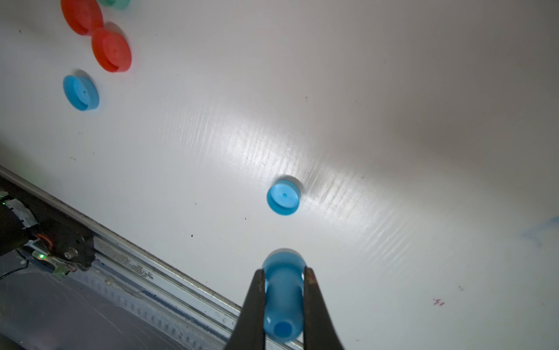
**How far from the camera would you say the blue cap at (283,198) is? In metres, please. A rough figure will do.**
0.15 metres

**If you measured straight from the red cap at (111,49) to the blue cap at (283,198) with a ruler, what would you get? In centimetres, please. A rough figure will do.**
16 centimetres

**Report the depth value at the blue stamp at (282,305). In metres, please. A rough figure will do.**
0.08 metres

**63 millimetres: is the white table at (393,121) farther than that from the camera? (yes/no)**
yes

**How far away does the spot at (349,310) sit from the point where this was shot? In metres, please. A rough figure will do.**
0.19 metres

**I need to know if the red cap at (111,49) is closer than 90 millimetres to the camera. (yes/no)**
no

